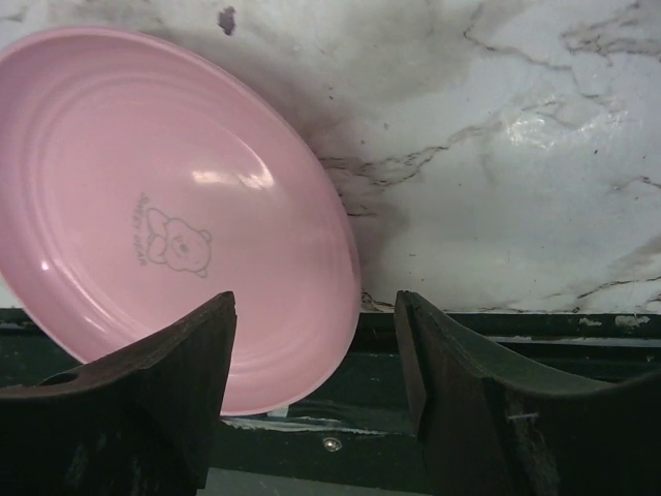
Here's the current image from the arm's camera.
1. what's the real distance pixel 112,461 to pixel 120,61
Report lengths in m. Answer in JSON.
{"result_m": 0.166}
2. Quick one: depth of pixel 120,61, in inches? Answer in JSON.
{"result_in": 6.8}
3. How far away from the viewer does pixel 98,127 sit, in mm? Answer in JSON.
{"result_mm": 191}
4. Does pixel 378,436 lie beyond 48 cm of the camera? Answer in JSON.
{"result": false}
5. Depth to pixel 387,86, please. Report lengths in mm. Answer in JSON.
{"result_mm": 154}
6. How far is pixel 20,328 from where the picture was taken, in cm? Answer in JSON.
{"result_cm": 29.5}
